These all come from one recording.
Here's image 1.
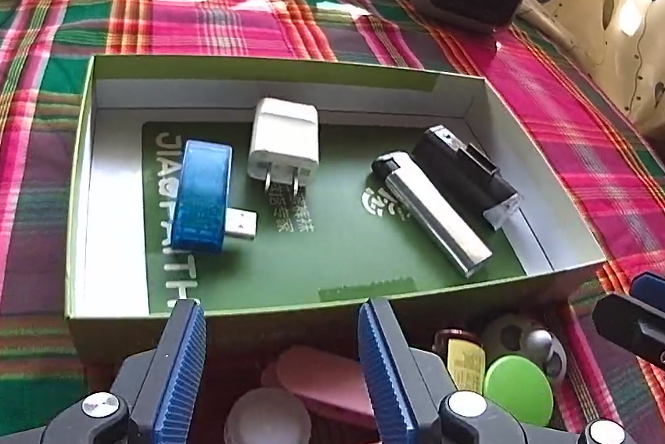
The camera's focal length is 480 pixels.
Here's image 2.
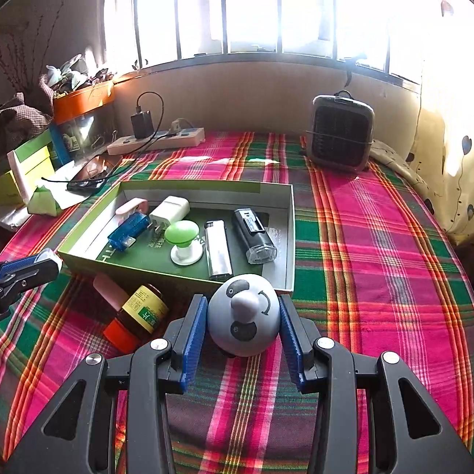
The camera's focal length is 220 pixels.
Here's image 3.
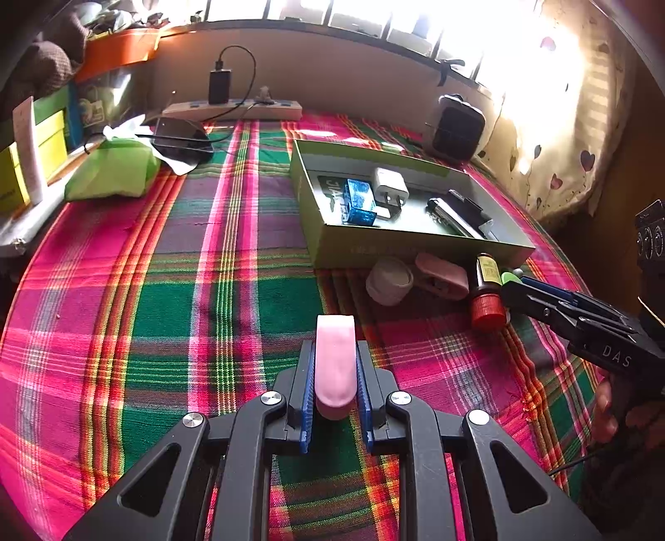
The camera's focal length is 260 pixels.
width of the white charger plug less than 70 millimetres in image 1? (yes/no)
yes
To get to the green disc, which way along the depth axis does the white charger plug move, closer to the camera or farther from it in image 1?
closer
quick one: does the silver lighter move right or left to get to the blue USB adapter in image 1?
left
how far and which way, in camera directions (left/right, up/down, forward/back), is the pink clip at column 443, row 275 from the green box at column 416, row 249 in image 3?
17 millimetres right, then 17 millimetres down, then 9 millimetres back
